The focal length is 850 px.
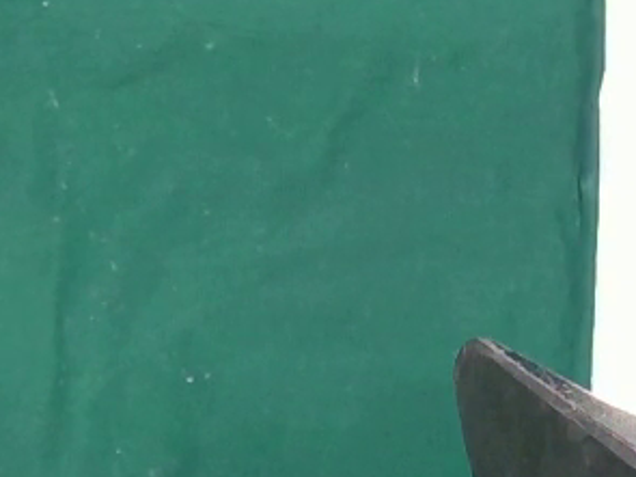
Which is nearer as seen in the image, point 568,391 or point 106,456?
point 568,391

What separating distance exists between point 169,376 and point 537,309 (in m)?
0.127

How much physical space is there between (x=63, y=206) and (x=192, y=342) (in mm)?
68

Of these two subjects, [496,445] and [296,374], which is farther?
[296,374]

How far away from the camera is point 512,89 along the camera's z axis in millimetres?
286

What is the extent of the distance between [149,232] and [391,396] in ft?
0.331

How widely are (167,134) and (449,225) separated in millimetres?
102

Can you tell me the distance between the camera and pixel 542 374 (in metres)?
0.125

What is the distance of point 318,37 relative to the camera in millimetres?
292

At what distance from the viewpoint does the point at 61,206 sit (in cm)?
30.0

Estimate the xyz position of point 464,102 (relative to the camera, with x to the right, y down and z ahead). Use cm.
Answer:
(4.7, -4.5, 28.8)

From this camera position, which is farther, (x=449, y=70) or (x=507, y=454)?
(x=449, y=70)

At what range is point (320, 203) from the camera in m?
0.292

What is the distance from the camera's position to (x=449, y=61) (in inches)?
11.35

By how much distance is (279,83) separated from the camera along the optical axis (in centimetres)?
29.3

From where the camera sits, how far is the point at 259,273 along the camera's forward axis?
0.964 feet

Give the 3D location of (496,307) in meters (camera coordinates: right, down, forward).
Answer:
(0.058, 0.023, 0.287)

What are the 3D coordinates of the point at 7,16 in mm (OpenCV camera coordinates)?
(-114, -82, 301)

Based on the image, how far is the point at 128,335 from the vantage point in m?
0.297
